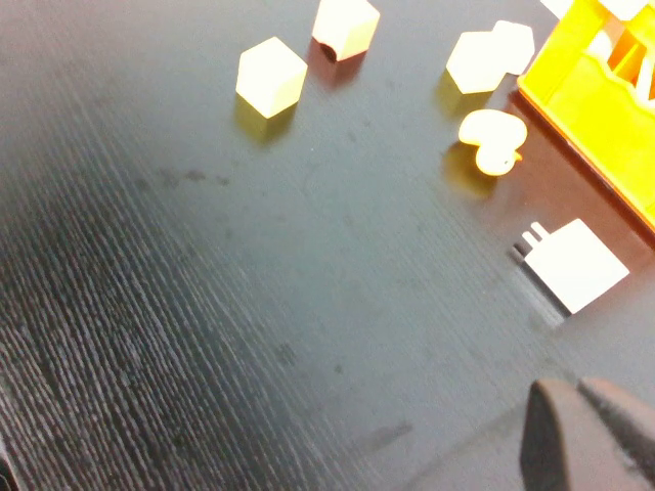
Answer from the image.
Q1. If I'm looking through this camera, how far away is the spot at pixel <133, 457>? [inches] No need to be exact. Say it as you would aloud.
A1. thirteen inches

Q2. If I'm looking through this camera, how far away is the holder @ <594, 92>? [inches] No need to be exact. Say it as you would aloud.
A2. twenty inches

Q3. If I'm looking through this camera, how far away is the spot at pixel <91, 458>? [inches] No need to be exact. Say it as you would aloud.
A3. thirteen inches

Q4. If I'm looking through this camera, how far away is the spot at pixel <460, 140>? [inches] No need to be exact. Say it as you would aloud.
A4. twenty inches

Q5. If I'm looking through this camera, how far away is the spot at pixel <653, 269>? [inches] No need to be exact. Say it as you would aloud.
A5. twenty inches

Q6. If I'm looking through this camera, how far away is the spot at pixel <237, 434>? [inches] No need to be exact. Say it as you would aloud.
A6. fourteen inches

